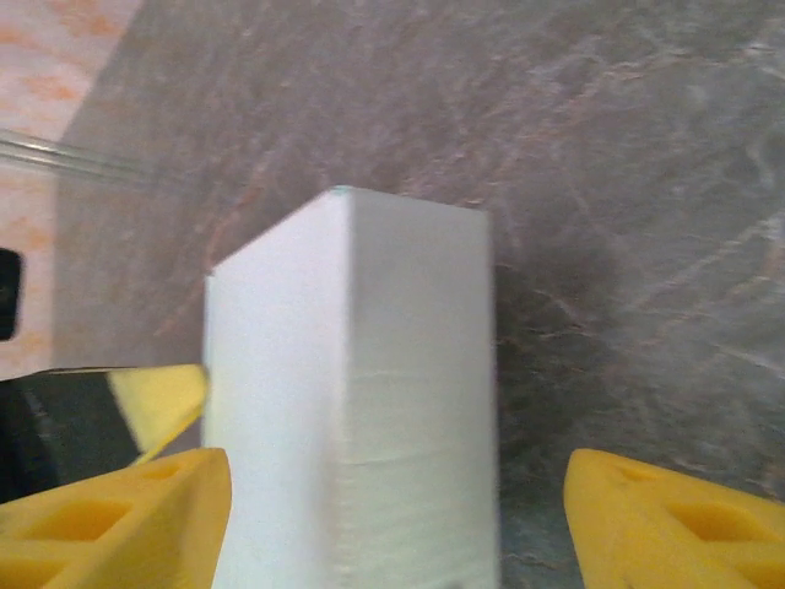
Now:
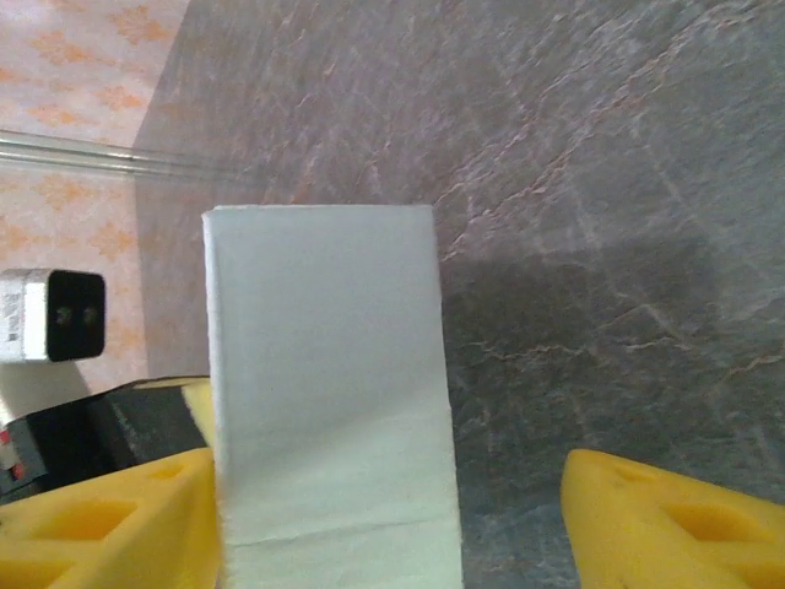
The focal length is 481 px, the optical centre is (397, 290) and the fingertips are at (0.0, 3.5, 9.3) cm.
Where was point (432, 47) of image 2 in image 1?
[387, 71]
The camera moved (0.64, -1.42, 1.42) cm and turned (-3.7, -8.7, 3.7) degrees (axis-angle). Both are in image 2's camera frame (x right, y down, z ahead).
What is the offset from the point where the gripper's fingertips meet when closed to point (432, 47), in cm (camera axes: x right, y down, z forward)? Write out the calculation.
In image 1: (387, 71)
Lens distortion: small
With the camera's turn undone = (387, 71) rotated by (3.7, 8.7, -3.7) degrees = (445, 30)
Shift in y = 30 - 47 = -17 px
Pixels from centre = 30 - 290 = -260 px
Depth = (focal length × move down - pixels from centre × move ahead) / shift = (481 × (-1.42) - (-260) × 1.42) / (-17) = (-683.02 - (-369.2)) / (-17) = -313.82 / (-17) = 18.5 cm
Right of the camera = (x - centre x) × depth / focal length = (432 - 397) × 18.5 / 481 = 1.3 cm
Down from the camera = (y - centre y) × depth / focal length = (47 - 290) × 18.5 / 481 = -9.3 cm
Offset = (right, down, depth) - fingertips = (1.3, -9.3, 18.5) - (0.0, 3.5, 9.3) = (1.3, -12.8, 9.2) cm
Would closing now pinch that exact spot? no
